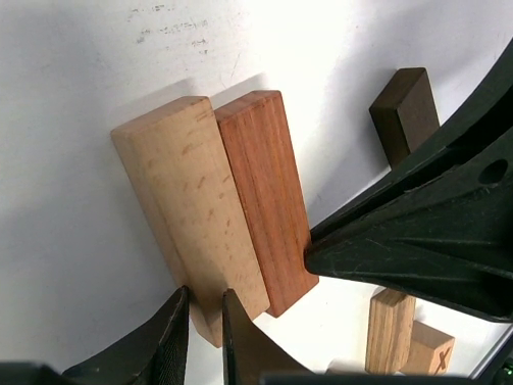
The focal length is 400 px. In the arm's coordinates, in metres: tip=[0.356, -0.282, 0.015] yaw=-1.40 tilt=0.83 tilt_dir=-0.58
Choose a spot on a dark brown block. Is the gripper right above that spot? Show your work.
Dark brown block: at (403, 111)
Where the gripper would land: (204, 295)
Gap right in the image ≈ 0.110 m
Gap up in the image ≈ 0.067 m
Image right, in the arm's axes = (cos(yaw), sin(yaw)) = (cos(-1.40), sin(-1.40)) = (0.170, -0.985)
Image up, in the arm's axes = (-sin(yaw), cos(yaw)) = (0.985, 0.170)
Move = gap right · image right + gap up · image up = 0.110 · (0.170, -0.985) + 0.067 · (0.985, 0.170) = (0.085, -0.097) m
Target = tip + move = (0.356, -0.282) + (0.085, -0.097) = (0.441, -0.379) m
Distance to move = √(0.085² + (-0.097)²) = 0.129 m
Lined up (within 0.02 m)? 0.129 ≥ 0.02, so no
